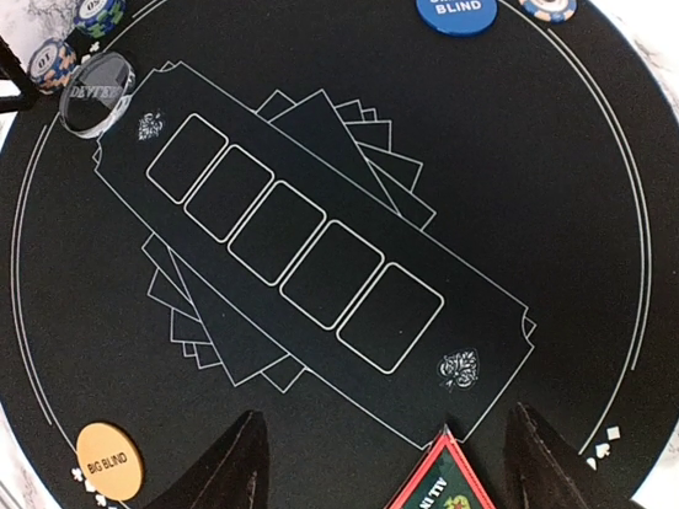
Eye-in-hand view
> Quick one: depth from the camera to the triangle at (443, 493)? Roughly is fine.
~7 inches
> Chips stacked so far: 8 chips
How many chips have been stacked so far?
8 chips
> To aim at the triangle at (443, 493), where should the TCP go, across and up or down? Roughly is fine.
Right 1 inch, down 4 inches
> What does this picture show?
It shows a black poker mat seen from above, with a row of five card outlines in the middle and poker chips and markers around it.
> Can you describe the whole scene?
A round black poker mat with white line designs fills most of the view, with five empty card outlines across its middle. A yellow big blind marker, a blue blind marker, a clear dealer disc and a few poker chips lie around the edges, and a red and green all-in marker is at the bottom. Two dark gripper fingers reach in from the bottom, and a pale marbled surface shows at the corners.
